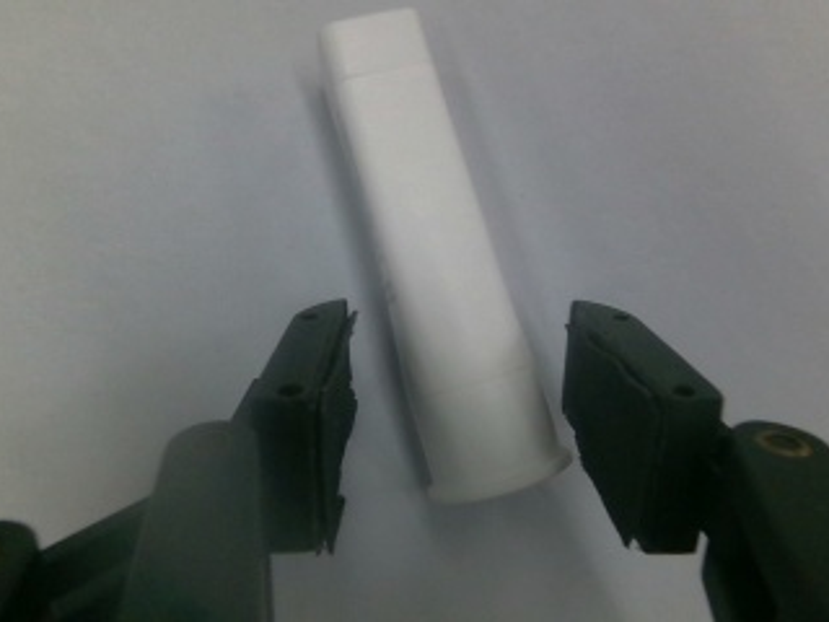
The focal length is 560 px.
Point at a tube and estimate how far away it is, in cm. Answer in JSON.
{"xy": [439, 260], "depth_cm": 9.9}
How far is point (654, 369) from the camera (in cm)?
7.4
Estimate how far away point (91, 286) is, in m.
0.113
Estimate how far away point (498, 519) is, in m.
0.118
